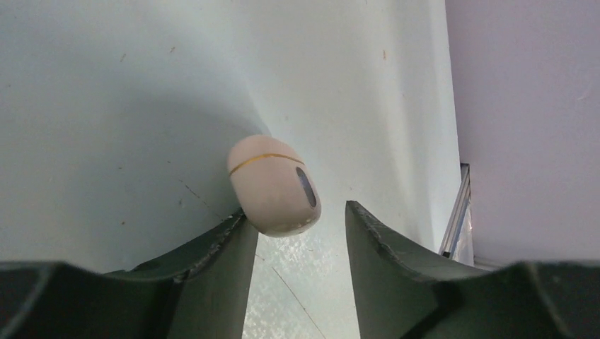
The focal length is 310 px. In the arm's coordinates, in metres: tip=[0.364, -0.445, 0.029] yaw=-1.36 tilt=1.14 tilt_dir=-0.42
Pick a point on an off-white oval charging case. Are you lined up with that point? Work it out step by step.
Off-white oval charging case: pixel (274, 186)
Spot straight below the gripper: (271, 204)
Offset right in the image ≈ -0.031 m
Offset up in the image ≈ 0.015 m
Image right, in the arm's axes = (cos(yaw), sin(yaw)) = (cos(-1.36), sin(-1.36)) = (0.209, -0.978)
Image up, in the arm's axes = (-sin(yaw), cos(yaw)) = (0.978, 0.209)
Move = offset right × image right + offset up × image up = -0.031 × (0.209, -0.978) + 0.015 × (0.978, 0.209) = (0.008, 0.033) m
Target = tip + move = (0.364, -0.445) + (0.008, 0.033) = (0.372, -0.412) m
Length of the move = √(0.008² + 0.033²) = 0.034 m
Lined up (within 0.02 m)? 0.034 ≥ 0.02, so no
